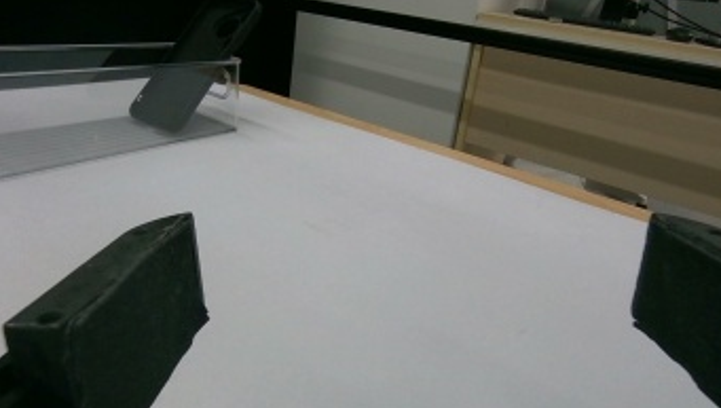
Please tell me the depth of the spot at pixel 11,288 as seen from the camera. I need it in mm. 230
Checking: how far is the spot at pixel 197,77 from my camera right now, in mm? 434
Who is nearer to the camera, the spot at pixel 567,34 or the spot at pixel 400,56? spot at pixel 567,34
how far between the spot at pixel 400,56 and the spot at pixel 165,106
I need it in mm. 1288
